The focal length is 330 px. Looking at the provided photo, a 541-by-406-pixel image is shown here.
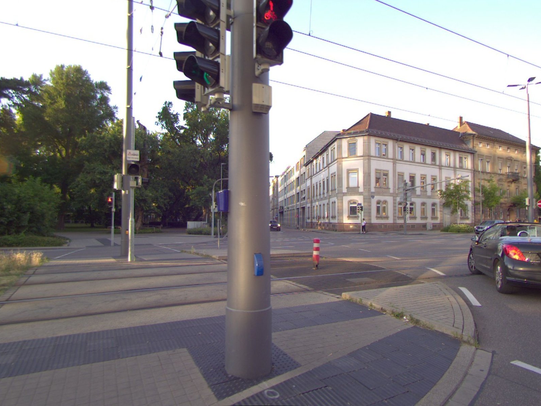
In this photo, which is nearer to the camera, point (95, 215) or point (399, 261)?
point (399, 261)

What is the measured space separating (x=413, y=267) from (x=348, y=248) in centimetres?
551

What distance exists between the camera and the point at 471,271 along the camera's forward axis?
8723 mm

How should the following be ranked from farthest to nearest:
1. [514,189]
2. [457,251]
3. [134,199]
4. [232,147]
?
[514,189]
[134,199]
[457,251]
[232,147]

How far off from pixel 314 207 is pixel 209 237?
34.9 metres

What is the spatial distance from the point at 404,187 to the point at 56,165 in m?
44.1

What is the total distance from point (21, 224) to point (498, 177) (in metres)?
67.2

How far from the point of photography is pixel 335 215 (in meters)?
44.5

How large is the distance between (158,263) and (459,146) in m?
54.3

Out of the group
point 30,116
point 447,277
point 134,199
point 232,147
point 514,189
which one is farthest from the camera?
point 514,189

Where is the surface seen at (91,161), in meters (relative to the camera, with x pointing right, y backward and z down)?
(-19.49, -35.91, -4.31)

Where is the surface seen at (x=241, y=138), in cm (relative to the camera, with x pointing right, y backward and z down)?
(-26, -295, -55)

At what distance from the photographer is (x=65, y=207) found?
44220 millimetres

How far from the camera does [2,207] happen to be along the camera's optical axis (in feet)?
66.0

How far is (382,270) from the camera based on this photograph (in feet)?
28.3

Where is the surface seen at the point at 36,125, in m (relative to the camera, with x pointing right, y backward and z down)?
(-29.68, -41.66, -9.44)

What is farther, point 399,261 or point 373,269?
point 399,261

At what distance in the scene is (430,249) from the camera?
14811 mm

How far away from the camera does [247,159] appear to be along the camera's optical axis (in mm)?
2979

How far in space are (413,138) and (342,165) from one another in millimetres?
11465

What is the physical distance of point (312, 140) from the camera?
68625 millimetres

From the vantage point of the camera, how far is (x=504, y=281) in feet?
20.1
